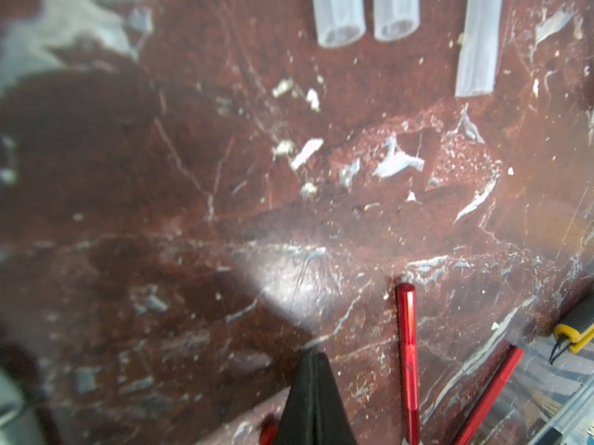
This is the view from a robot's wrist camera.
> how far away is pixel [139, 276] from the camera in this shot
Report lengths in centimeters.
6.6 cm.
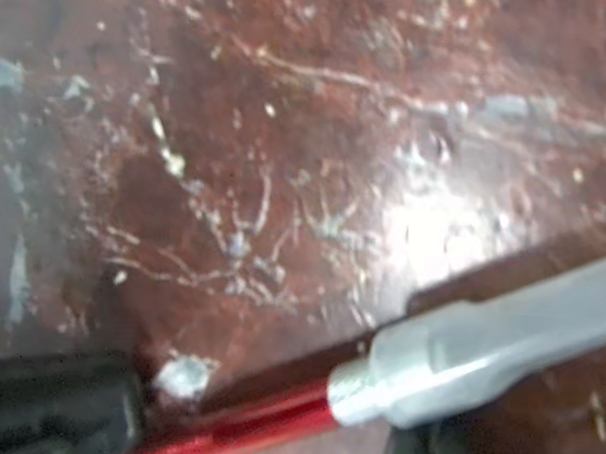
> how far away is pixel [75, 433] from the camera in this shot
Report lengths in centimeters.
12.8 cm.
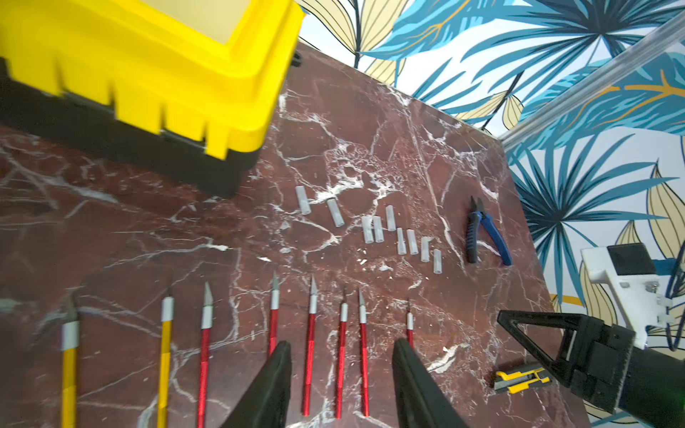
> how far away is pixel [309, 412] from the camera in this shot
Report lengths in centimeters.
26.0 cm.
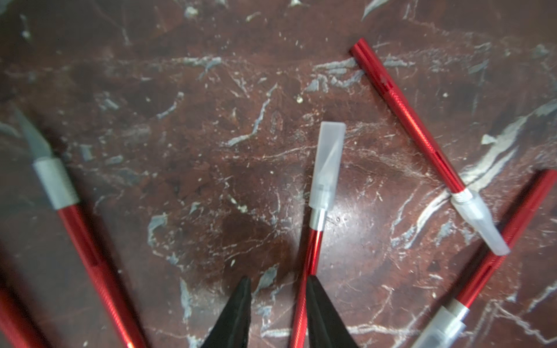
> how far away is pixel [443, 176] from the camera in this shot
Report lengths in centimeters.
10.8 cm.
